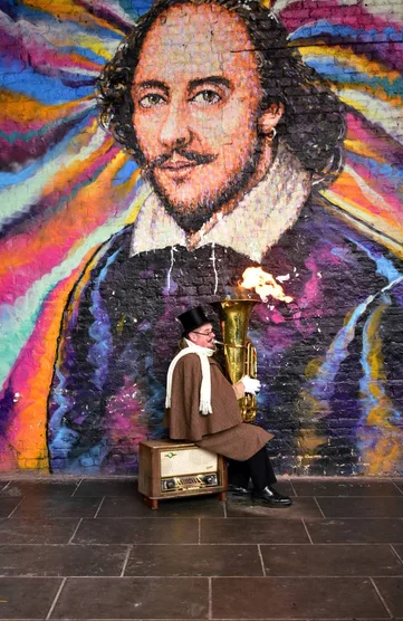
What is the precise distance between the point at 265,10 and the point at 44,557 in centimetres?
476

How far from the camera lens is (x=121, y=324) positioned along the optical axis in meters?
6.82

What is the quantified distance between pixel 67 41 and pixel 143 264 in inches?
81.4

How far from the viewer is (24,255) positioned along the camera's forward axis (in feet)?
22.6

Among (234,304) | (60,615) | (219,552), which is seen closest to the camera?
(60,615)

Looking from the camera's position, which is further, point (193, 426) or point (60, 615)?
point (193, 426)

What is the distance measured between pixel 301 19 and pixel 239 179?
1.46 metres

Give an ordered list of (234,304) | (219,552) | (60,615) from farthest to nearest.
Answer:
(234,304) → (219,552) → (60,615)

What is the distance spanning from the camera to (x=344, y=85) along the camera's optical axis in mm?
6670

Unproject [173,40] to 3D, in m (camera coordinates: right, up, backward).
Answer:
(-0.24, 2.34, -6.75)

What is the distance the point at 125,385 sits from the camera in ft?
22.3

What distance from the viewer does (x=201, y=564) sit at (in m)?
4.69

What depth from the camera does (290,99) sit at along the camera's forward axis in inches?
265

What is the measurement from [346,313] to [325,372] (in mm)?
540

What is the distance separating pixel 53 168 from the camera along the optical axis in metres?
6.85

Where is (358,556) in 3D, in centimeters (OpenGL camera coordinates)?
(97, -152, -482)

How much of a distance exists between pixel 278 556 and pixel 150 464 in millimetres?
1433

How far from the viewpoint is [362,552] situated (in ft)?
16.1

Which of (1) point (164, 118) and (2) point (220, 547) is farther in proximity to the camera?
(1) point (164, 118)

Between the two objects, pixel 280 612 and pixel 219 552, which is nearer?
pixel 280 612

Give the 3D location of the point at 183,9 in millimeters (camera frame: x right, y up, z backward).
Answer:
(-155, 2604, -6728)

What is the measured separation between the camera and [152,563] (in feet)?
15.5

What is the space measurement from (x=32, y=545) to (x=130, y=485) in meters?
1.57
